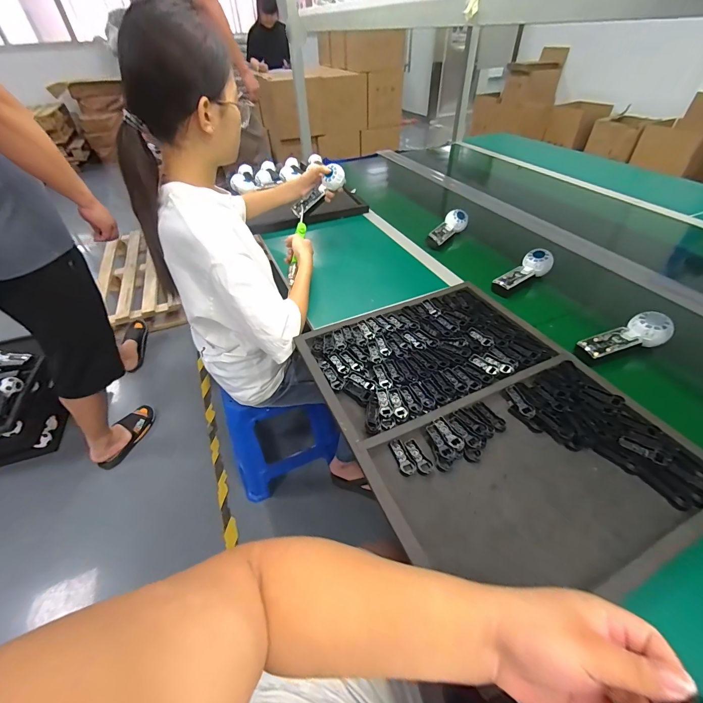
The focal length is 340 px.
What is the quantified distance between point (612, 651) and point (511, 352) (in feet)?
1.422

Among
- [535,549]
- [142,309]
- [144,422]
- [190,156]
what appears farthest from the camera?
[142,309]

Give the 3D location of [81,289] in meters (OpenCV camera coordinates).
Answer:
(-0.808, -0.185, 1.006)

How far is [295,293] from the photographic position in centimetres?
73.8

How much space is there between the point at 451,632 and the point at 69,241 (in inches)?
47.44

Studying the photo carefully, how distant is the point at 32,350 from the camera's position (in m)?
1.386

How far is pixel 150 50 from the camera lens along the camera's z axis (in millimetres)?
517

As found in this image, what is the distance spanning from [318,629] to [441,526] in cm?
19.4

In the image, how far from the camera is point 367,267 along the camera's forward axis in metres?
0.922

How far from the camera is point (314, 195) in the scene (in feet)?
2.970

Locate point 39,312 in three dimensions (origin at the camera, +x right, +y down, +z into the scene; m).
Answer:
(-0.896, -0.111, 0.967)

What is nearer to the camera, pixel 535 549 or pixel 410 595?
pixel 410 595

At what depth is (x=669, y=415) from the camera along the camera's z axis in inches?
34.28

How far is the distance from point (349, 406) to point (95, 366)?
40.30 inches

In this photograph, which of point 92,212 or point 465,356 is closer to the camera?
point 465,356

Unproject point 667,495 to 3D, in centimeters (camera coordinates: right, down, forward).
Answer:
(40.2, 18.3, 42.8)

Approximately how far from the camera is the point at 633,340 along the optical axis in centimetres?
59.8

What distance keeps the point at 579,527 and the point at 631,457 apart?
14.4cm

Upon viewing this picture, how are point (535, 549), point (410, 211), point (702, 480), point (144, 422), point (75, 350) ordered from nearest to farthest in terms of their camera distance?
point (535, 549) → point (702, 480) → point (75, 350) → point (144, 422) → point (410, 211)

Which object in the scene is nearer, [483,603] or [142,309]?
[483,603]

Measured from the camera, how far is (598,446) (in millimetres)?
472

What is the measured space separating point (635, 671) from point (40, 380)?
5.667 feet

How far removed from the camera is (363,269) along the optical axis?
919mm
